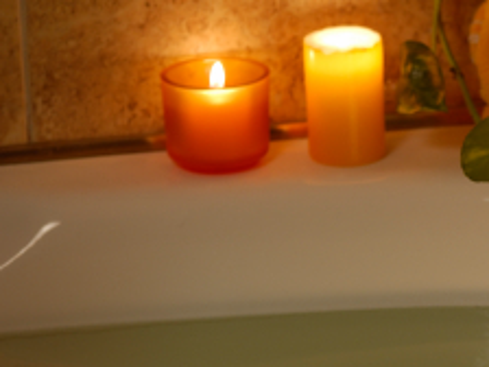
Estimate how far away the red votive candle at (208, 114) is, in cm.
255.0
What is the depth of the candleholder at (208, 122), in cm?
255.0
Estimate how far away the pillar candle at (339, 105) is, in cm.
255.0
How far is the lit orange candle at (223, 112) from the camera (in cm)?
255.0
